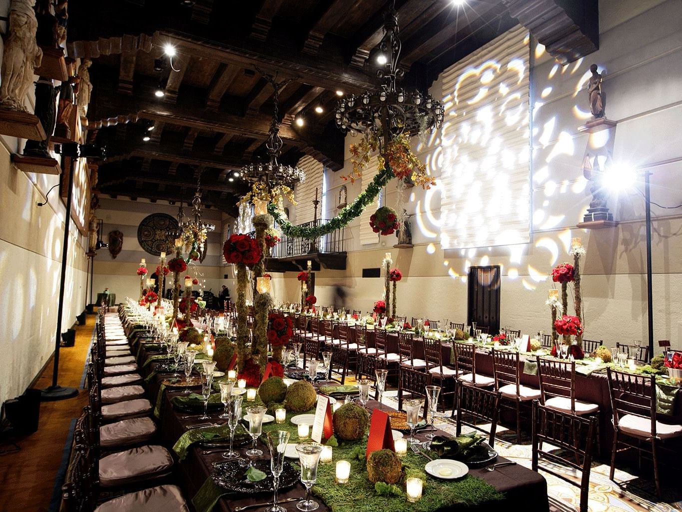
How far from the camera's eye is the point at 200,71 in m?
9.12

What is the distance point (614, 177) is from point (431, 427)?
5341 mm

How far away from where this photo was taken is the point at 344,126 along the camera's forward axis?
4680 millimetres

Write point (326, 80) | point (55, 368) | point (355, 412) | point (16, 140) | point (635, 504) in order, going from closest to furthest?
point (355, 412) < point (635, 504) < point (16, 140) < point (55, 368) < point (326, 80)

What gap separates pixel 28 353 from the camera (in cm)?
464

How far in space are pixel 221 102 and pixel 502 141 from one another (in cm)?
661

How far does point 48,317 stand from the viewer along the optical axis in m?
5.96

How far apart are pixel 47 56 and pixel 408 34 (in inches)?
250

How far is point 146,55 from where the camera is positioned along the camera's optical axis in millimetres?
8180

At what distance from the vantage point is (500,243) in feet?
25.2

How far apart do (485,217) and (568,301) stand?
2.23 meters

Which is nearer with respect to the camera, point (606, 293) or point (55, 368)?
point (55, 368)

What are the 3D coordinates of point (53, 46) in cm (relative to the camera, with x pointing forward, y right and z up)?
(335, -228, 166)

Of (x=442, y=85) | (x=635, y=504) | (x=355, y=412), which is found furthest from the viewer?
(x=442, y=85)

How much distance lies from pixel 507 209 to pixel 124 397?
6.61m

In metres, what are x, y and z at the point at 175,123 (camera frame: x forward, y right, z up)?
(10.03, -3.94, 3.15)

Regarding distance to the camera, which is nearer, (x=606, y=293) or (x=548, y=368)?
(x=548, y=368)

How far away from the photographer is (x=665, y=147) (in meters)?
5.45

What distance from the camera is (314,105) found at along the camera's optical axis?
35.3ft

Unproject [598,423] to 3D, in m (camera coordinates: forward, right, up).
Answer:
(3.71, 2.27, -1.48)

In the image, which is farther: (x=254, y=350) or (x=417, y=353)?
(x=417, y=353)

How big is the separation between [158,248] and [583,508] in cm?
2182

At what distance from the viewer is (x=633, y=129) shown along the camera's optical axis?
5820 millimetres
